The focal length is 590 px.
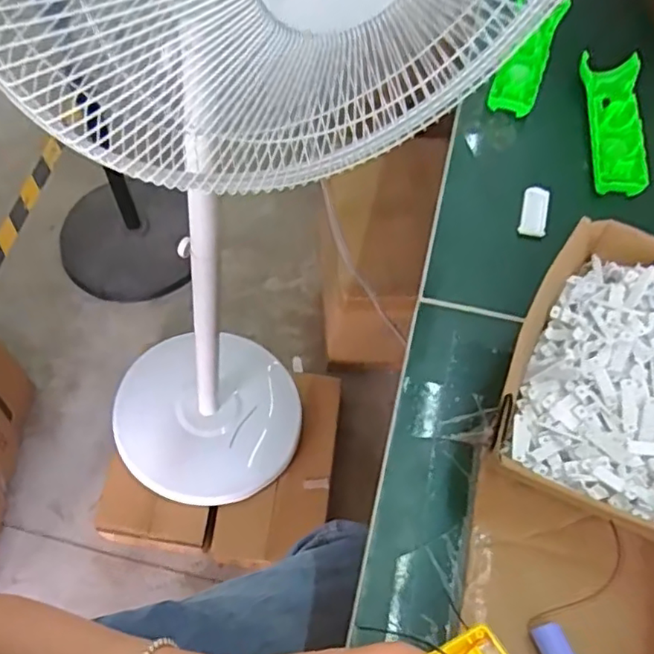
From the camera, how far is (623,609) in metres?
0.384

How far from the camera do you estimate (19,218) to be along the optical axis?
1487 millimetres

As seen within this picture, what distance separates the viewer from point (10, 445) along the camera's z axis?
1005mm

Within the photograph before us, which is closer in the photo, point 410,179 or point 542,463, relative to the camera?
point 542,463

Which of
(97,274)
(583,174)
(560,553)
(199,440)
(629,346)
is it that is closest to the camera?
(560,553)

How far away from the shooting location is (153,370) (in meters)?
1.155

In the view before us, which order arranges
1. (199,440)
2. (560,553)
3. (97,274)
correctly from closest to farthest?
(560,553), (199,440), (97,274)

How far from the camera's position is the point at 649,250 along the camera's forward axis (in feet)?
1.675

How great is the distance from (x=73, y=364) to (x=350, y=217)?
691mm

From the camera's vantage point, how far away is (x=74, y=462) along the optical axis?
1.102 metres

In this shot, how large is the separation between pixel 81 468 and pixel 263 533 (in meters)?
0.392

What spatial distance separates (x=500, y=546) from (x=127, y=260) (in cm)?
116.6

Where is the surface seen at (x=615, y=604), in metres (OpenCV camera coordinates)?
(0.189, 0.185, 0.385)

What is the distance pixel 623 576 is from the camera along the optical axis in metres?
0.394

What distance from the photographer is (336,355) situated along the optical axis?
1.265 metres

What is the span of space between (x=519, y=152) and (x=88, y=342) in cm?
101.3

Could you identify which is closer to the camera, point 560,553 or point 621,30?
point 560,553

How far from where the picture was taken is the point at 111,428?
1101mm

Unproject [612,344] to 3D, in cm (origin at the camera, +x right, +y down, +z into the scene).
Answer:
(20.2, 1.8, 45.6)

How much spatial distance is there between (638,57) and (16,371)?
112.8 centimetres

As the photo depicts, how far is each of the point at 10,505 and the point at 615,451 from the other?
3.584 feet

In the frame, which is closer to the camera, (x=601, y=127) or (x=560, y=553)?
(x=560, y=553)

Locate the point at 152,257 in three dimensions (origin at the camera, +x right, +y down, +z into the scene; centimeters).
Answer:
(-40.0, -14.9, 134.7)
